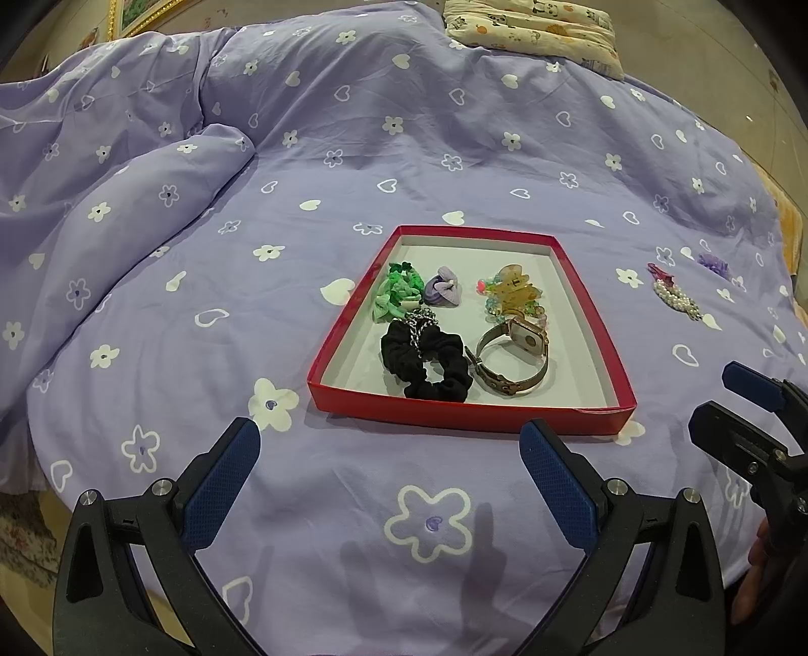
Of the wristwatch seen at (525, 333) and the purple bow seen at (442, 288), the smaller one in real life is the purple bow.
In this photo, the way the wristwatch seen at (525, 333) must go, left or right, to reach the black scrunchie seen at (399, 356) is left.
